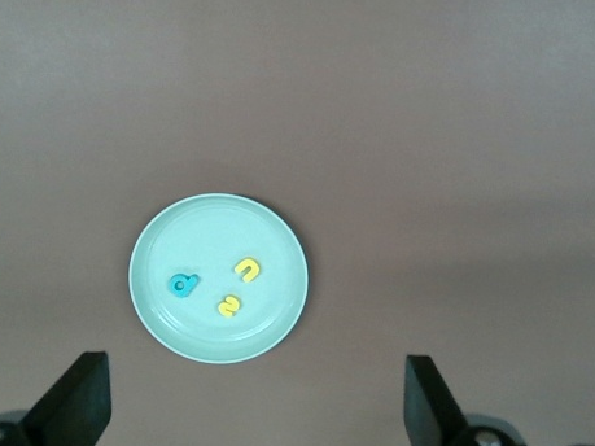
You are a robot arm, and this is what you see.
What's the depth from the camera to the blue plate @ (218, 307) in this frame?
581 millimeters
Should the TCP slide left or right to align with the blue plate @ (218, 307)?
left
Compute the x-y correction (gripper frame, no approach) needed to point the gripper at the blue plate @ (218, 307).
74 millimeters to the left and 132 millimeters down
